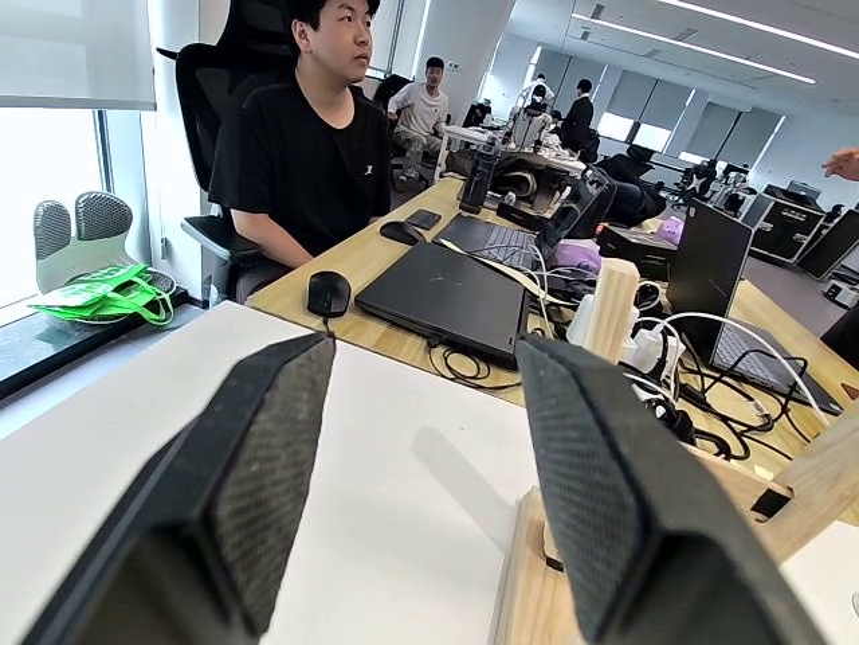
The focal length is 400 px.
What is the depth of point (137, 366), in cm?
38.8
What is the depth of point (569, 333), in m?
0.632
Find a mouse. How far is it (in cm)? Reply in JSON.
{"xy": [329, 289], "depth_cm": 56.3}
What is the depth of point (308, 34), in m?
0.870
